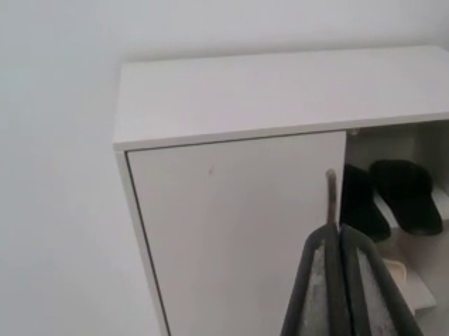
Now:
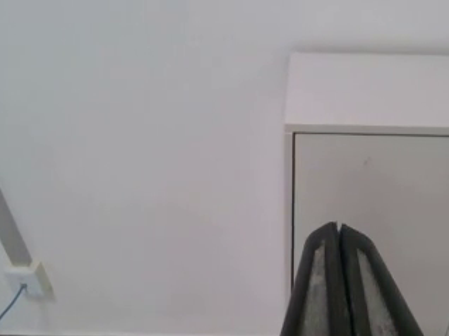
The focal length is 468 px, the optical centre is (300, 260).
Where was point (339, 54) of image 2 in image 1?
[174, 61]
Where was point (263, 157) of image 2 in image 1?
[115, 177]
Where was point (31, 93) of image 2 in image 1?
out of view
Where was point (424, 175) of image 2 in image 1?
[271, 177]
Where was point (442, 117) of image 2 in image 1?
[278, 117]
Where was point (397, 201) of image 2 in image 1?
[250, 206]
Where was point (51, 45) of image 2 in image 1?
out of view
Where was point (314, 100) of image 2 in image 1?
[144, 113]
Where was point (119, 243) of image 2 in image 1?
out of view
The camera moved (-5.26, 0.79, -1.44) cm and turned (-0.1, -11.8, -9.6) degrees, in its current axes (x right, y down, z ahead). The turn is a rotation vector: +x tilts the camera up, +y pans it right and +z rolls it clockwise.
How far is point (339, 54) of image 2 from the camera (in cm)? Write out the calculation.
Same point in image 1: (174, 61)
Lens distortion: small
With the camera's turn undone = (174, 61) rotated by (0.1, 11.8, 9.6) degrees = (306, 55)
Shift in x = 306 - 339 = -33 px
Pixels from centre = 306 - 300 = 6 px
Depth = (focal length * move right - pixels from centre * move ahead) / shift = (468 * (-5.26) - 6 * (-1.44)) / (-33) = (-2461.68 - (-8.64)) / (-33) = -2453.04 / (-33) = 74.3 cm
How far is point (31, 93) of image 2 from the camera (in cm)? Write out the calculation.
Same point in image 1: out of view, so can't triangulate
Depth by eye: about 78.5 cm
